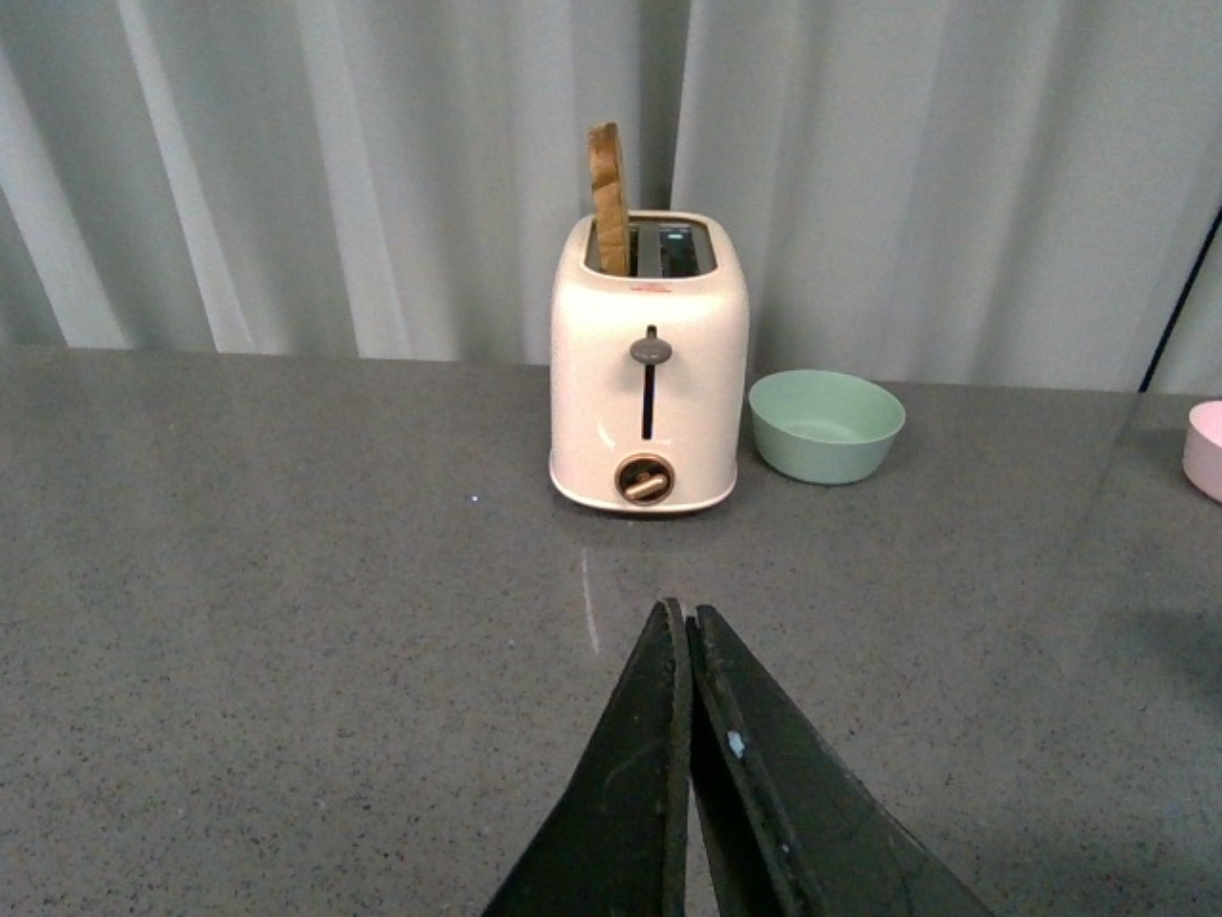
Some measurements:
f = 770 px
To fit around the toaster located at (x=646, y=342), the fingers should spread 4.8 in.
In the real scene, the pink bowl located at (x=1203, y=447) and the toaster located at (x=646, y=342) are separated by 18.0 in, point to point.
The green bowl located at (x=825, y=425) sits 25.8 in from the camera.
